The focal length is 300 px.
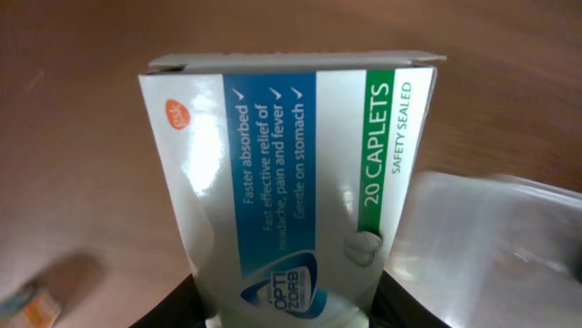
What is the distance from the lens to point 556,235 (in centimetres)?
31.6

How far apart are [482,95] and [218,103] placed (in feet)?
1.015

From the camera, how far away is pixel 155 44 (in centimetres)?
23.2

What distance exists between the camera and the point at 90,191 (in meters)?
0.237

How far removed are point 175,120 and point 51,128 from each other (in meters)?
0.241

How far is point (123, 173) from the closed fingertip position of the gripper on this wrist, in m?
0.200

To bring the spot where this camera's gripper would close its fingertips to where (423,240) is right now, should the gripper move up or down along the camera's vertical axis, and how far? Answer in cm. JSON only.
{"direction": "down", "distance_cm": 4.2}

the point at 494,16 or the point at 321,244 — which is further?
the point at 494,16

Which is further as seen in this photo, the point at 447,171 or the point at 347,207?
the point at 447,171

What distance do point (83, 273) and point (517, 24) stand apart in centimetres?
45.3

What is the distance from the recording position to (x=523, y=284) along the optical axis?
1.045 feet

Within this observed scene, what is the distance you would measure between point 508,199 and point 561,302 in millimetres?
148

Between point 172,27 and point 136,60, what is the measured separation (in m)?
0.038

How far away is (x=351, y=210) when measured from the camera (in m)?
0.062

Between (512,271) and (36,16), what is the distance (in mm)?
491

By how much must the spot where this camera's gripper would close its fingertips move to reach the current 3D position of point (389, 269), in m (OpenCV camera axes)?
(0.098, 0.069, 0.195)

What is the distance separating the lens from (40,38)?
0.718 ft

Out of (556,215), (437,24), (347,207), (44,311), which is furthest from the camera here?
(556,215)

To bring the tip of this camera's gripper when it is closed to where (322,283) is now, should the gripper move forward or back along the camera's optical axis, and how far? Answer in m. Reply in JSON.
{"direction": "back", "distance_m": 0.027}

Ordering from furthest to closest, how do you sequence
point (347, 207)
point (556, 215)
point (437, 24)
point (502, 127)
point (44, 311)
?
point (556, 215) > point (502, 127) > point (437, 24) > point (44, 311) > point (347, 207)

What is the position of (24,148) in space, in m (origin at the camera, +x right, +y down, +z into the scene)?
(-0.207, -0.012, 0.226)

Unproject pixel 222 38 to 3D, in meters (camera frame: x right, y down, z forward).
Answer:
(-0.057, -0.102, 0.240)

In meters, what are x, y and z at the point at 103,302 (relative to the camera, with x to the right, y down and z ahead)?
(-0.160, 0.117, 0.249)

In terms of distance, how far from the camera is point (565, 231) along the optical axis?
0.317m

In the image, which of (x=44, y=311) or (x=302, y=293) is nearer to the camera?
(x=302, y=293)

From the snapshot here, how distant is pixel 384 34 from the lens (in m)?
0.261

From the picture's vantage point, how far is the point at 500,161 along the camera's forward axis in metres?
0.295
